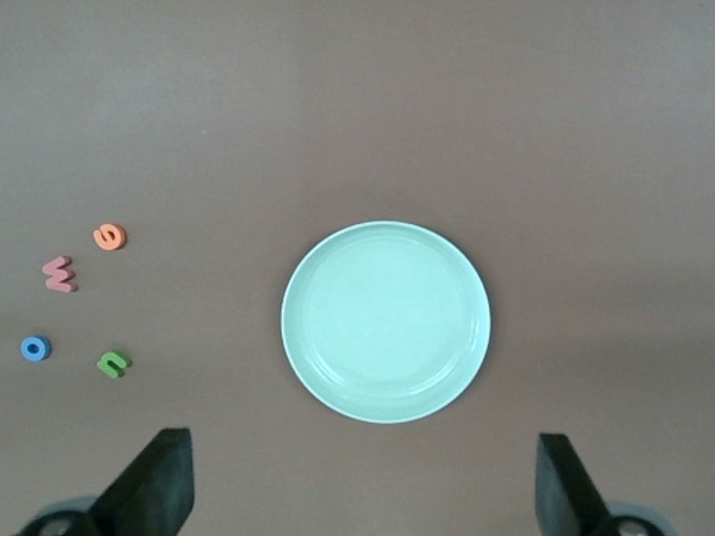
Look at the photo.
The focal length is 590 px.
Does the blue plate @ (385, 321) stretch wider than 40 cm?
Answer: no
i need the depth for the blue plate @ (385, 321)
[cm] Digits only.
Answer: 57.7
